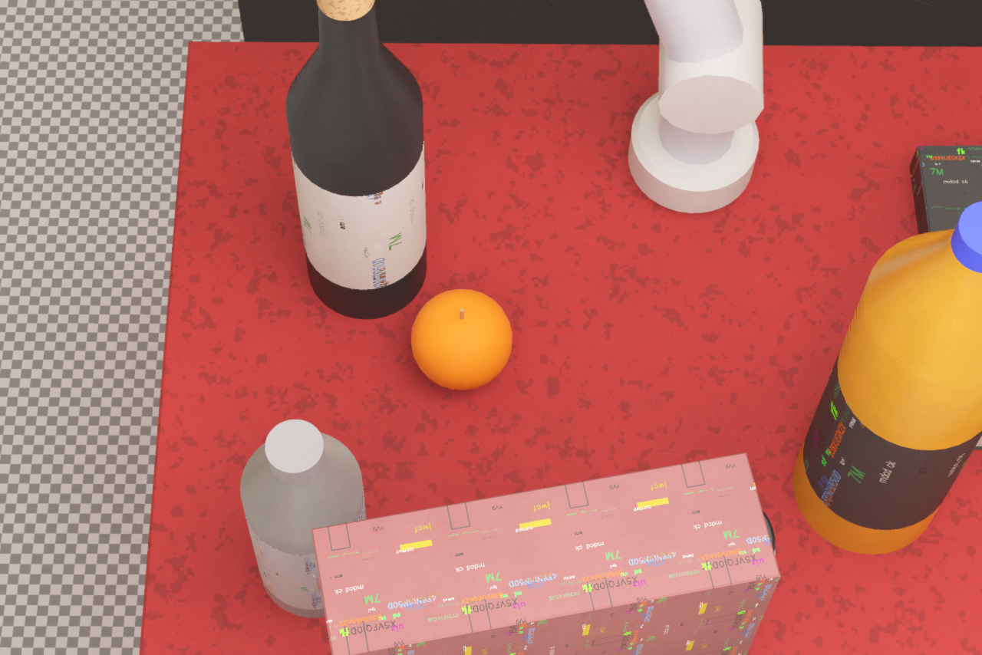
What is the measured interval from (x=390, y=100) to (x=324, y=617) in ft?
1.010

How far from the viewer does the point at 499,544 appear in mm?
850

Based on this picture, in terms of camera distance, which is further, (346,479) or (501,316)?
(501,316)

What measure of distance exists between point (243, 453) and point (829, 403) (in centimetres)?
35.8

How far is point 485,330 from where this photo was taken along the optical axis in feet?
3.827

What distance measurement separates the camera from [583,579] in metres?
0.844

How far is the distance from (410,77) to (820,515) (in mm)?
352

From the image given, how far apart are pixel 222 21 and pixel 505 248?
3.428 feet

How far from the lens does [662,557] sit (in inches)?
33.42

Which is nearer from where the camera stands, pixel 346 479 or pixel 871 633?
pixel 346 479

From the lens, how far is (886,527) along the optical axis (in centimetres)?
112.4

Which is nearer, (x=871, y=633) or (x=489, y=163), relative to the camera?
(x=871, y=633)

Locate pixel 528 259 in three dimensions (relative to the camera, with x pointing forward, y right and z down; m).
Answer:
(1.251, 0.024, -0.044)

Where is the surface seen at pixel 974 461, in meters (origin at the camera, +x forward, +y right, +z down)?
(1.192, 0.295, 0.082)

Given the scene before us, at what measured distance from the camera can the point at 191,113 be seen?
1298 mm

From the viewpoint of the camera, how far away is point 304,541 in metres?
1.031

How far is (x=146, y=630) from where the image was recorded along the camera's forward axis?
113.4 centimetres
